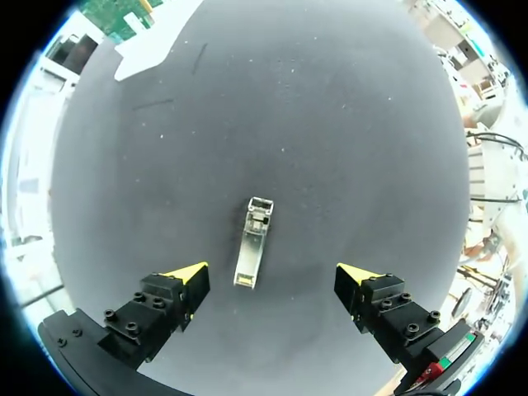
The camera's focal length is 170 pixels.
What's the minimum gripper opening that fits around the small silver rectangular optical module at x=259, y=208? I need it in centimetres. About 1.4 cm across.
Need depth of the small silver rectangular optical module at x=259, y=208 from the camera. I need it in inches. Around 4.1 in.
